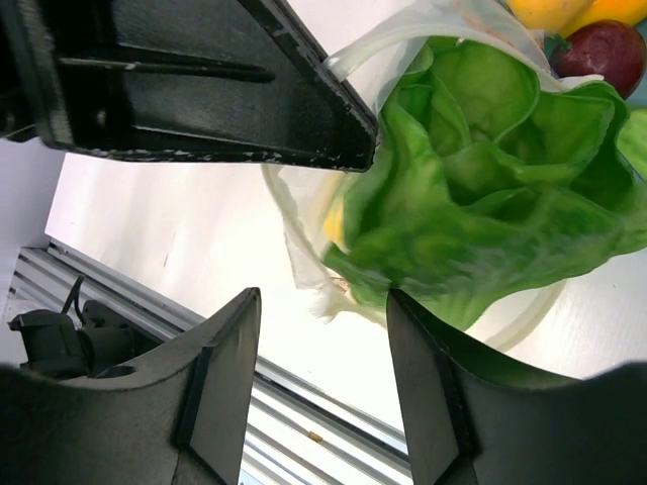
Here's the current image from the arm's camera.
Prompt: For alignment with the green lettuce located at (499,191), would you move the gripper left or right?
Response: I'm going with right.

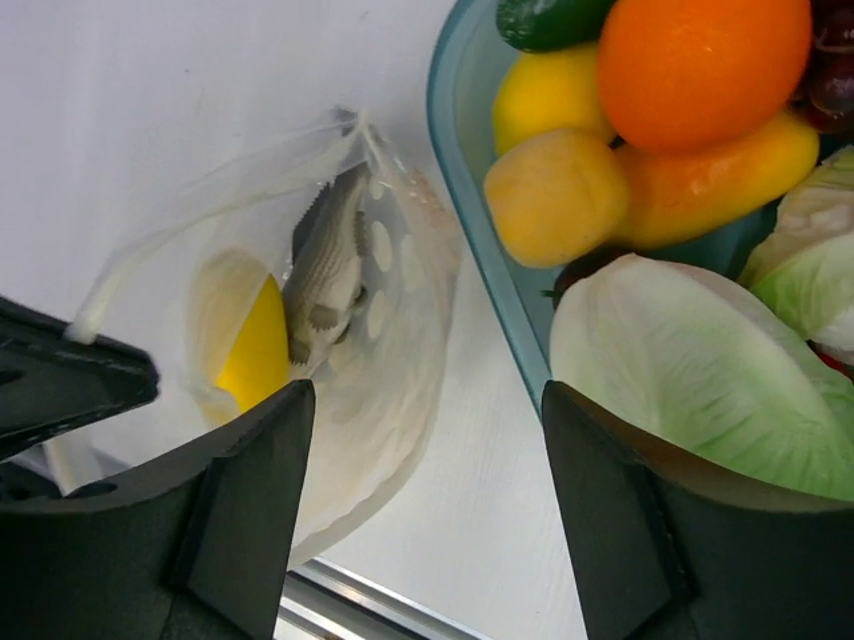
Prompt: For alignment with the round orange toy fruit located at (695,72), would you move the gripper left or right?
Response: I'm going with right.

